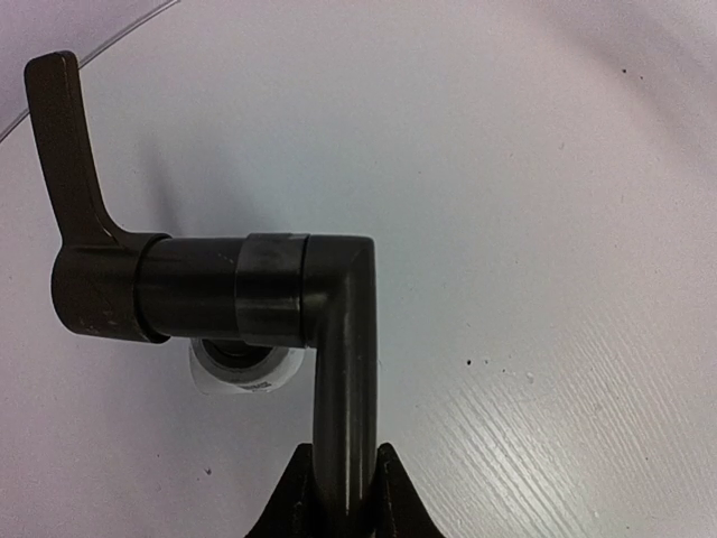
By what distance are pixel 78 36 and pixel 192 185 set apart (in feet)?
0.90

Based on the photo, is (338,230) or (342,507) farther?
(338,230)

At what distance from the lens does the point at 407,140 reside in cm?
21.4

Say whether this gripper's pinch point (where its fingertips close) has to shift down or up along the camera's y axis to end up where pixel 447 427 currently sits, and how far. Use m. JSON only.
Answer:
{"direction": "down", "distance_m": 0.028}

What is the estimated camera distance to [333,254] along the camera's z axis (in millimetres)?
82

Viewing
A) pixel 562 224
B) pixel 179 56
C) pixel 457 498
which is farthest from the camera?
pixel 179 56

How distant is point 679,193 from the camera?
18.7 centimetres

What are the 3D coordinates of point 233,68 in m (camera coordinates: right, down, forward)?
(-0.085, -0.142, 0.248)

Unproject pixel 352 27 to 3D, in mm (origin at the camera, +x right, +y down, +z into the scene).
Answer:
(3, -174, 247)

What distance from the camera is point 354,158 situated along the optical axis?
0.703ft

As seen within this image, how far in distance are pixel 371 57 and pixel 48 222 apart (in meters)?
0.27

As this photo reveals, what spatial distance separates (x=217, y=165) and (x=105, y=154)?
0.11m

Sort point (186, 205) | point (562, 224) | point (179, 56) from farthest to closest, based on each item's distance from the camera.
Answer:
point (179, 56) > point (186, 205) > point (562, 224)

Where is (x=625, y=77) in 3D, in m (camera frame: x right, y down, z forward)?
(0.212, -0.141, 0.215)

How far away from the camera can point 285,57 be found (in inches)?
9.63

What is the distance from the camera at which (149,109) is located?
248mm

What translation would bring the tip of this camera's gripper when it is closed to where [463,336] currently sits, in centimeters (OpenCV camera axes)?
(5.6, -1.5, 8.7)

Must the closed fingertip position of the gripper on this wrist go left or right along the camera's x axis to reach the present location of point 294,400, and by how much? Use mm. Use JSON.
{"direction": "left", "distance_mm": 28}

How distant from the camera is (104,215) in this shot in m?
0.08

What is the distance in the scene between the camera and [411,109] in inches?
8.67

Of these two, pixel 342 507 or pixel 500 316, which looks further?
pixel 500 316

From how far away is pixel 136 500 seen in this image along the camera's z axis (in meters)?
0.17

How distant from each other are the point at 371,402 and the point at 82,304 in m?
0.08

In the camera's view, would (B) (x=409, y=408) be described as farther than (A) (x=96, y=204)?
Yes

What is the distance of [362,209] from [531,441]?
0.496ft

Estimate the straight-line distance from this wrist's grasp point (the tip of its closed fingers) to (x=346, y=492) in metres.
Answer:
0.03

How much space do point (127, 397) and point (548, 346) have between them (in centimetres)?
23.5
